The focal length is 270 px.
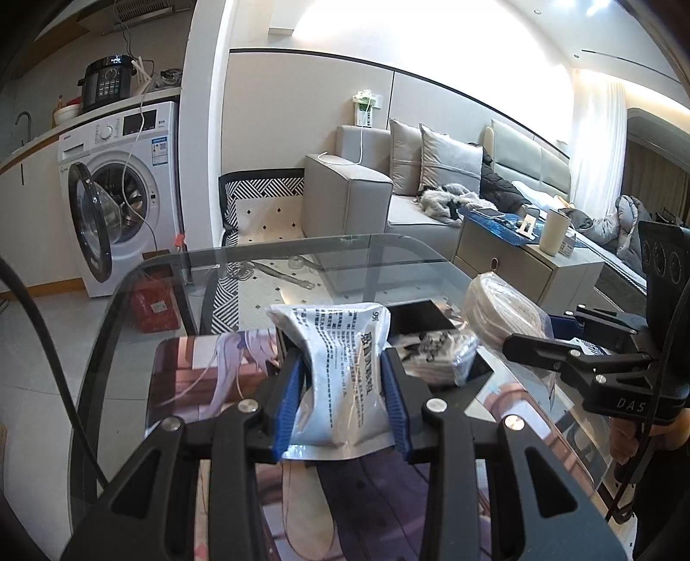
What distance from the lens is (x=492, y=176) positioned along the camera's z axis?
150.1 centimetres

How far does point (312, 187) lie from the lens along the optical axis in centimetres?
135.2

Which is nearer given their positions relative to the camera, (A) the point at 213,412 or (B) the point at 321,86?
(A) the point at 213,412

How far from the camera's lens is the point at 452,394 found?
19.2 cm

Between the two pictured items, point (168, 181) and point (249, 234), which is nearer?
point (168, 181)

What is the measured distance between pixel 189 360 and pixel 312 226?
123.5 cm

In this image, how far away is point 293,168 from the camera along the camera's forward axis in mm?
1489

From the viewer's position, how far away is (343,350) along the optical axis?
119 millimetres

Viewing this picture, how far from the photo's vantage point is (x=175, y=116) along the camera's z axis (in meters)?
0.717

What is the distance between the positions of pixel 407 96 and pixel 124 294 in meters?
1.862

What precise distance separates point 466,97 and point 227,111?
5.588 ft

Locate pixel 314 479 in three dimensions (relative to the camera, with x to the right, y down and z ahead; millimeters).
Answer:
(-24, 164, 182)

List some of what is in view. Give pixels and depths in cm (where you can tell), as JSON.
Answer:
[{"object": "grey sofa", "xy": [388, 190], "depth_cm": 94.4}, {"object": "picture mat", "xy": [194, 370], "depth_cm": 25.8}, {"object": "red box", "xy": [153, 306], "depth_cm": 34.0}, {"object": "black box", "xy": [420, 317], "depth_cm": 29.5}, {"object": "rope bag", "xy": [500, 311]}, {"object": "low cabinet", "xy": [517, 258], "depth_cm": 69.5}]

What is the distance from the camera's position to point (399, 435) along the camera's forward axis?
0.247 feet

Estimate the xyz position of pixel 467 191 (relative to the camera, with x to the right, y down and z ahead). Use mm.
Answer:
(704, -540, 1316)

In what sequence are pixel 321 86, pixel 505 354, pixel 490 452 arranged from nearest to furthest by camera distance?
pixel 490 452
pixel 505 354
pixel 321 86

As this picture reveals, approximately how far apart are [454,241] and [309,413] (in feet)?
4.024

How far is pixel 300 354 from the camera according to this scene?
0.369 feet
